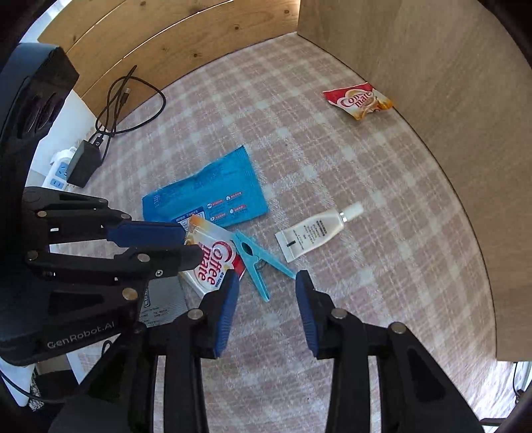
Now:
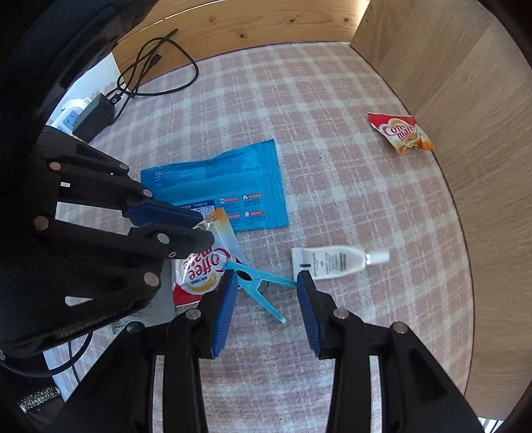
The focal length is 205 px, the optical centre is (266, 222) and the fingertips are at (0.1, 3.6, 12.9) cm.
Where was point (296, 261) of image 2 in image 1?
[282, 244]
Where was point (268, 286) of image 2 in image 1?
[266, 265]
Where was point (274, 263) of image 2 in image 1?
[264, 248]
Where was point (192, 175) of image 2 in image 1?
[182, 191]
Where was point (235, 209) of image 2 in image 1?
[221, 209]
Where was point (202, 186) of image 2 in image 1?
[191, 197]
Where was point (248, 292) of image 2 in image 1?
[250, 273]
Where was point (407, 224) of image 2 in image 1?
[384, 183]
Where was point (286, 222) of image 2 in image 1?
[267, 209]
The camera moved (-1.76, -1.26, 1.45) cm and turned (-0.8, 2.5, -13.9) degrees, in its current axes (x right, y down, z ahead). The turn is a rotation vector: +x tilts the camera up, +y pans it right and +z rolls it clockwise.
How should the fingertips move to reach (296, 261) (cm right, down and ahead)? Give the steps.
Same point in image 1: (282, 244)
Lens distortion: small
With the camera's turn undone = (282, 244) rotated by (0.8, -2.5, 13.9) degrees = (268, 243)
Shift in x = 268 - 296 = -28 px
Pixels from centre = 268 - 266 = 2 px
Depth = (focal length × move right - pixels from centre × move ahead) / shift = (205 × (-1.76) - 2 × 1.45) / (-28) = (-360.8 - 2.9) / (-28) = -363.7 / (-28) = 13.0 cm
Right of the camera = (x - centre x) × depth / focal length = (296 - 266) × 13.0 / 205 = 1.9 cm
Down from the camera = (y - centre y) × depth / focal length = (261 - 222) × 13.0 / 205 = 2.5 cm
From the fingertips = (right, down, depth) - fingertips = (1.9, 2.5, 13.0) - (0.1, 3.6, 12.9) = (1.8, -1.1, 0.1) cm
Is that point where the fingertips would close? maybe
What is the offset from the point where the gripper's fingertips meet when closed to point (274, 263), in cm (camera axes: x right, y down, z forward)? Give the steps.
Same point in image 1: (264, 248)
Lens distortion: small
With the camera's turn undone = (264, 248) rotated by (0.8, -2.5, 13.9) degrees = (249, 243)
Shift in x = 249 - 274 = -25 px
Pixels from centre = 249 - 266 = -17 px
Depth = (focal length × move right - pixels from centre × move ahead) / shift = (205 × (-1.76) - (-17) × 1.45) / (-25) = (-360.8 - (-24.65)) / (-25) = -336.15 / (-25) = 13.4 cm
Right of the camera = (x - centre x) × depth / focal length = (274 - 266) × 13.4 / 205 = 0.5 cm
Down from the camera = (y - centre y) × depth / focal length = (263 - 222) × 13.4 / 205 = 2.7 cm
From the fingertips = (right, down, depth) - fingertips = (0.5, 2.7, 13.4) - (0.1, 3.6, 12.9) = (0.4, -0.9, 0.5) cm
Is that point where the fingertips would close? maybe
